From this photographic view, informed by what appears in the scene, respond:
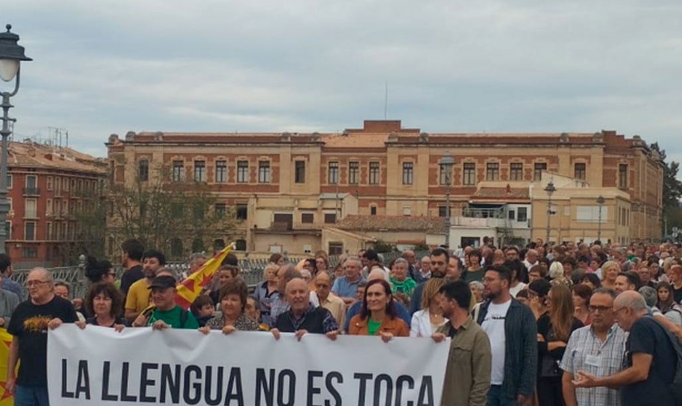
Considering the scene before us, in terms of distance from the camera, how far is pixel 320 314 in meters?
9.56

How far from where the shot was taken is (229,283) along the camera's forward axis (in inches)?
386

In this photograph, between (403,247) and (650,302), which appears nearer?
(650,302)

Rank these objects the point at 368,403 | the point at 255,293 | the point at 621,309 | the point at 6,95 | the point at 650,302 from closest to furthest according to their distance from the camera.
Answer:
the point at 621,309
the point at 368,403
the point at 650,302
the point at 255,293
the point at 6,95

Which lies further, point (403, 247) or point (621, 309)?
point (403, 247)

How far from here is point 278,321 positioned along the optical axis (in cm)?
969

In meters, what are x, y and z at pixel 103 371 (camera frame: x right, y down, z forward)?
(-2.01, 1.43, 9.88)

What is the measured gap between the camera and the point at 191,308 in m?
11.3

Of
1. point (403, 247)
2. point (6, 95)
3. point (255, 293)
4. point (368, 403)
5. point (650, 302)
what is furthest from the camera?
point (403, 247)

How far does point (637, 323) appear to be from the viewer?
24.4ft

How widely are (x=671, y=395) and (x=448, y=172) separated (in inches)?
1354

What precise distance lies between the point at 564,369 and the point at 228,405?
112 inches

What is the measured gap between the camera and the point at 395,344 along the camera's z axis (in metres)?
9.06

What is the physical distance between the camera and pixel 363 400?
9.14 metres

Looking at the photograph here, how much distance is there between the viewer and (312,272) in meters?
15.6

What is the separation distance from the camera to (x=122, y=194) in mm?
78140

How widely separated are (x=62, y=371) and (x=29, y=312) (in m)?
0.62

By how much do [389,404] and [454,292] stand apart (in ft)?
3.41

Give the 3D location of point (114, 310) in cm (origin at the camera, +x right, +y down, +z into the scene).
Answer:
(-201, 96, 1039)

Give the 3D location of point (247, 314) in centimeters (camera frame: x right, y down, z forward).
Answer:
(-83, 101, 1041)

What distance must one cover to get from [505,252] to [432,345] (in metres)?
12.0

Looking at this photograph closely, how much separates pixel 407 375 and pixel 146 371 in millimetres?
2259

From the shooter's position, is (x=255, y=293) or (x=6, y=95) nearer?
(x=255, y=293)
